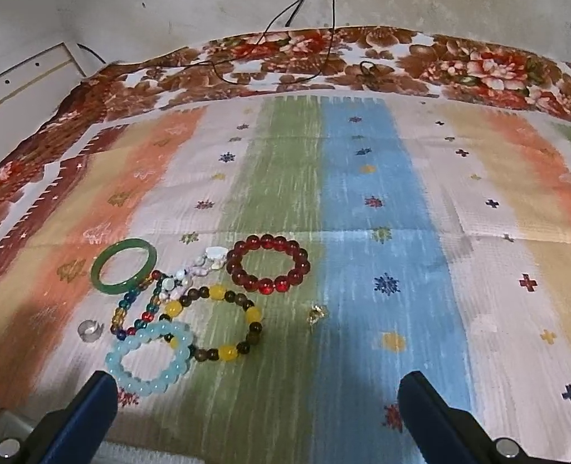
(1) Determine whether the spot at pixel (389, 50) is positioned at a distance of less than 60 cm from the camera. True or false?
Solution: False.
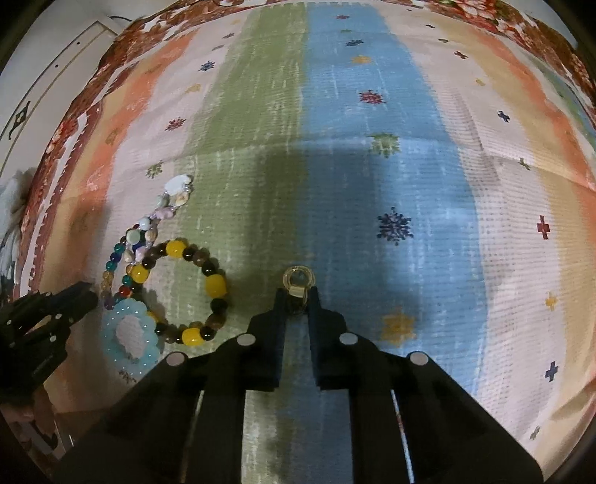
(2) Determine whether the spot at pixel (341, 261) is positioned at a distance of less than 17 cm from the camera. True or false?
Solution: True.
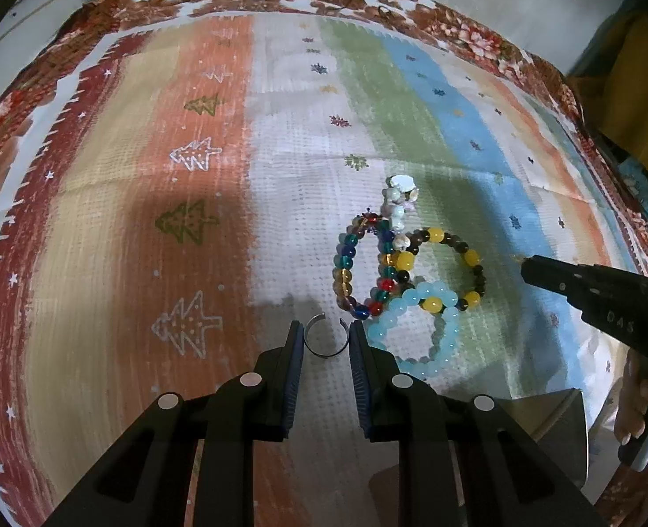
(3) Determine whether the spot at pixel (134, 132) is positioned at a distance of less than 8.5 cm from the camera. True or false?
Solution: False.
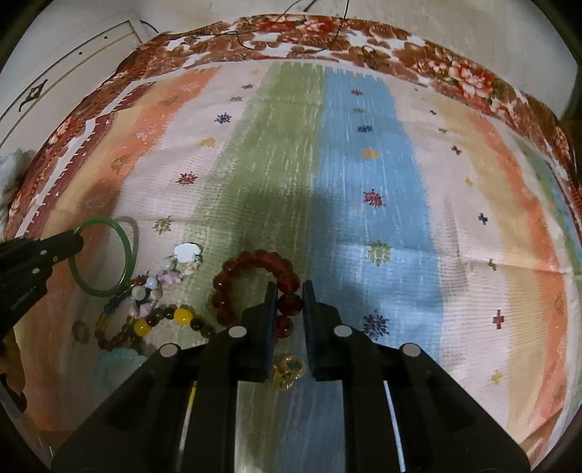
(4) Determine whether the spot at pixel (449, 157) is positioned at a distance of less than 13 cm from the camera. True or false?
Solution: False.
